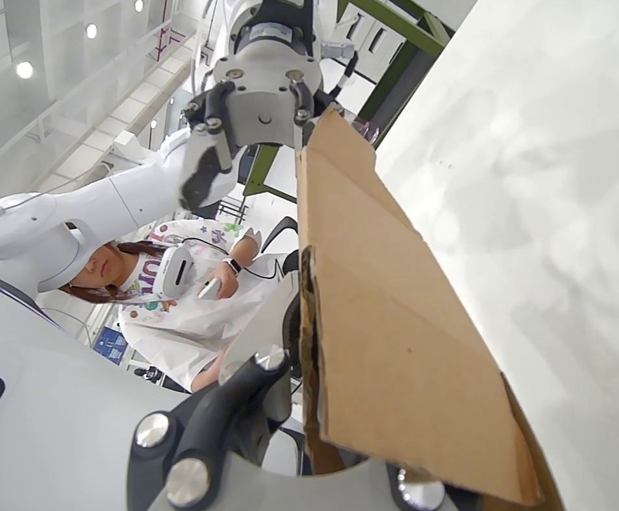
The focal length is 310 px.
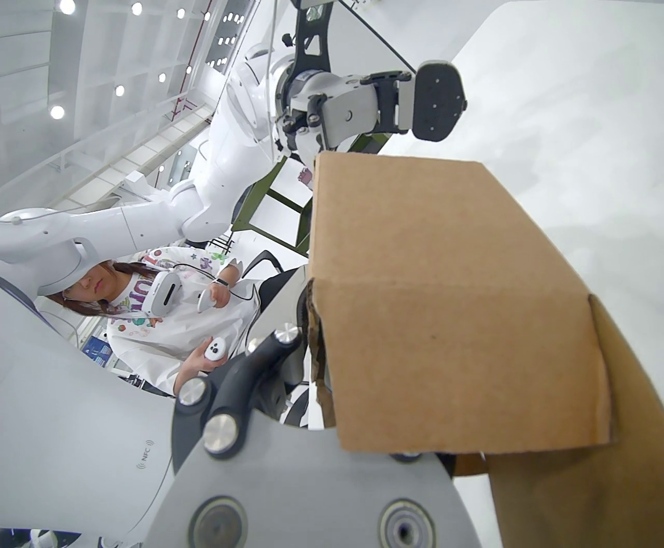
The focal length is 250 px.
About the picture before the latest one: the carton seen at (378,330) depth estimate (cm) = 7.6
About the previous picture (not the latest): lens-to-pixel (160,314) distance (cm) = 85.7
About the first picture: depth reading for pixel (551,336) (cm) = 19.9
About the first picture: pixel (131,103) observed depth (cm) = 570.2
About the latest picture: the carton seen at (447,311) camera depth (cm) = 6.5
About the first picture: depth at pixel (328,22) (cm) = 27.5
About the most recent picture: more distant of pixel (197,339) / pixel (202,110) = pixel (202,110)
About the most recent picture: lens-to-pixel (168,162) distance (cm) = 570.3
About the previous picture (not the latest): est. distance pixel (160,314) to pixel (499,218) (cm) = 85.2
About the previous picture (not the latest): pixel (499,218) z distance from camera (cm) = 27.3
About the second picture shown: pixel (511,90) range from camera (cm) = 28.0
